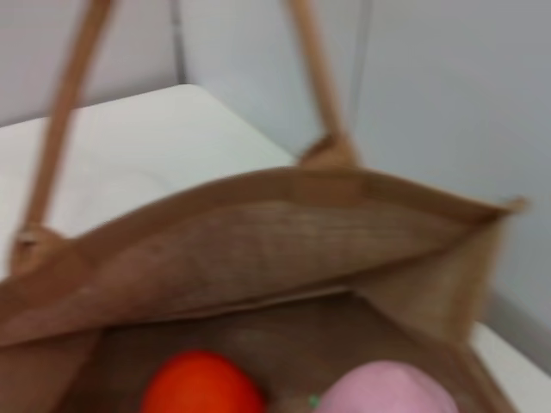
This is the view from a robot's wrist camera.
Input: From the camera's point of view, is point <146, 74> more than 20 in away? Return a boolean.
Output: True
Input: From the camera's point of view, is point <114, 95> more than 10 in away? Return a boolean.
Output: True
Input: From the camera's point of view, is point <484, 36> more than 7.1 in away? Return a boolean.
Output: True
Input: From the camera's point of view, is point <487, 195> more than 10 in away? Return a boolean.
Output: True
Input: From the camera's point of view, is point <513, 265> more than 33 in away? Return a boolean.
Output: False
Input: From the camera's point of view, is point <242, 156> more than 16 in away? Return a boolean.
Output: True
